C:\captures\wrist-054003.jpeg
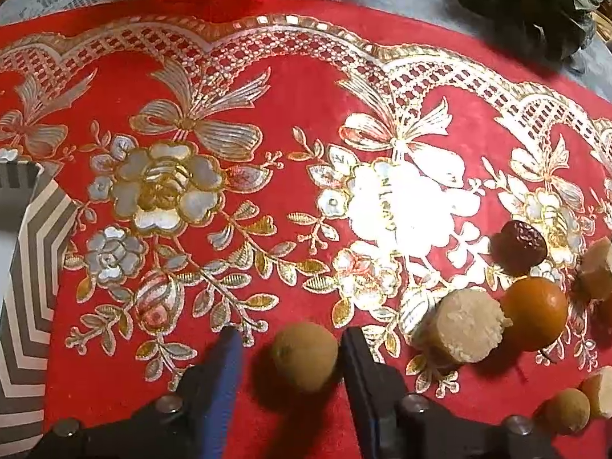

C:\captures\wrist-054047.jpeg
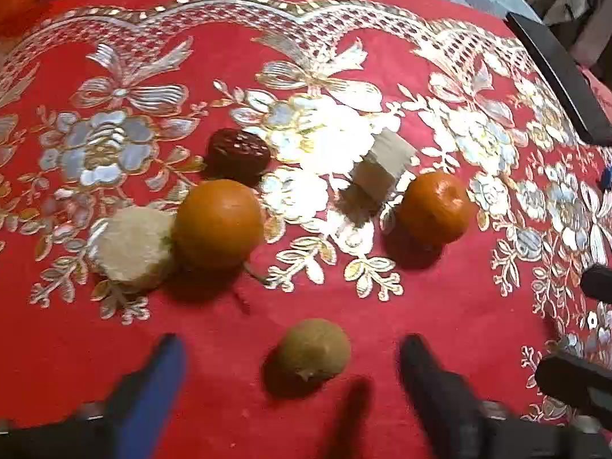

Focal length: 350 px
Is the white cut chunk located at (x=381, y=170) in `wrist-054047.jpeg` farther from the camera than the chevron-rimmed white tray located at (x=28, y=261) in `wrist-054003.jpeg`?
Yep.
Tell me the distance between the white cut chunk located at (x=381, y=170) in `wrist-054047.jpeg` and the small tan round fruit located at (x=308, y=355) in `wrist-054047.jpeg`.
~3.1 inches.
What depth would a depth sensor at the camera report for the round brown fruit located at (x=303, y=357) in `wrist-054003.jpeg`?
~4.3 inches.
